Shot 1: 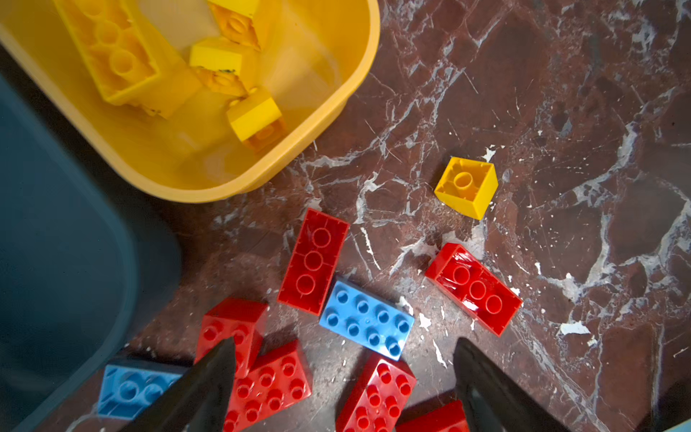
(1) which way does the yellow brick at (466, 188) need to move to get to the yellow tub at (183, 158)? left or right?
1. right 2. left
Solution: 2
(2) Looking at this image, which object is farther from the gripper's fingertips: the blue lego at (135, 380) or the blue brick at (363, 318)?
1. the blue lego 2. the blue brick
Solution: 1
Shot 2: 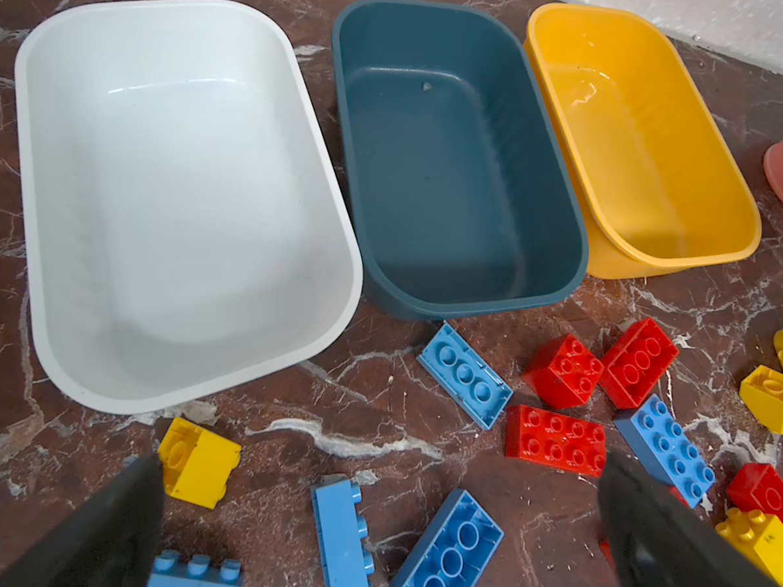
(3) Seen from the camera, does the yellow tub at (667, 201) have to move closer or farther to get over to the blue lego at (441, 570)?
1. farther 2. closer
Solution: 2
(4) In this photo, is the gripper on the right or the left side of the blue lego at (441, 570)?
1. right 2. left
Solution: 2
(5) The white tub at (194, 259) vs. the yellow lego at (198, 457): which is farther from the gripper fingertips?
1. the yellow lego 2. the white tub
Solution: 2
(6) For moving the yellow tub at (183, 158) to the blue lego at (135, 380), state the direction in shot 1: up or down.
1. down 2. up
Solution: 1
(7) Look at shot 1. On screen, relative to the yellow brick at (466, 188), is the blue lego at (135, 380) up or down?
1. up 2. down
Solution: 2
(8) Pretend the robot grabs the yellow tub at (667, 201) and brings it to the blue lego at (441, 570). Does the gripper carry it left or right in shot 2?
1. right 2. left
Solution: 2
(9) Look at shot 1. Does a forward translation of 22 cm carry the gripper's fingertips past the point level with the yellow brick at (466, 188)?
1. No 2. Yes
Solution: 2
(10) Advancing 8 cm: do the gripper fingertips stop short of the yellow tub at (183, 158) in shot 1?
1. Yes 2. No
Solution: 1
